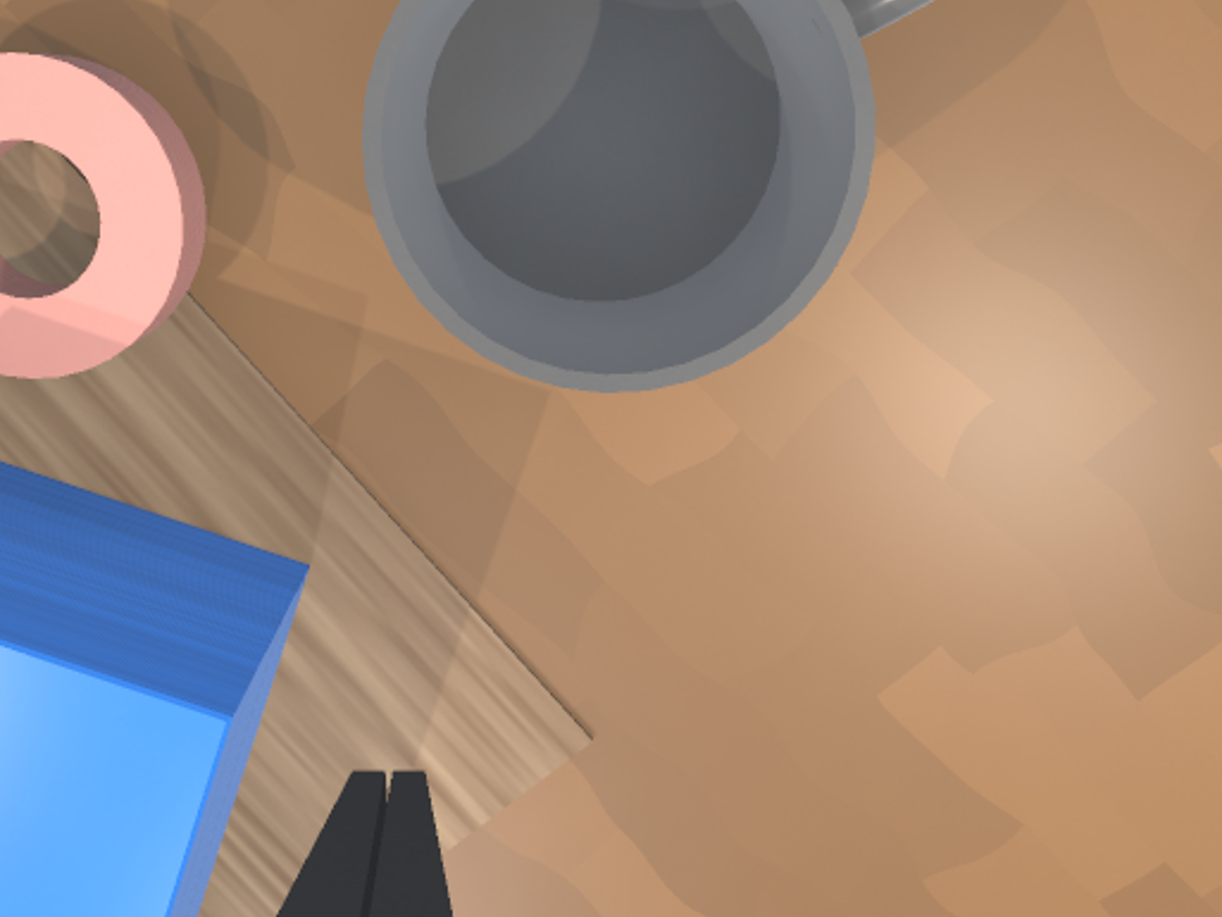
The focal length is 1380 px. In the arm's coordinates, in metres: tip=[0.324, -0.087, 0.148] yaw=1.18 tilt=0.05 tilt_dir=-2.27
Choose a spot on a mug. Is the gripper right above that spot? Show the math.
Mug: at (637, 122)
Going straight down, the gripper lands at: (487, 409)
Error right in the image ≈ 0.031 m
Error up in the image ≈ 0.061 m
Image right, in the arm's axes = (cos(yaw), sin(yaw)) = (cos(1.18), sin(1.18)) = (0.381, 0.925)
Image up, in the arm's axes = (-sin(yaw), cos(yaw)) = (-0.925, 0.381)
Move = error right × image right + error up × image up = 0.031 × (0.381, 0.925) + 0.061 × (-0.925, 0.381) = (-0.045, 0.052) m
Goal = tip + move = (0.324, -0.087) + (-0.045, 0.052) = (0.279, -0.035) m
Length of the move = √((-0.045)² + 0.052²) = 0.069 m
Lined up (within 0.02 m)? 0.069 ≥ 0.02, so no
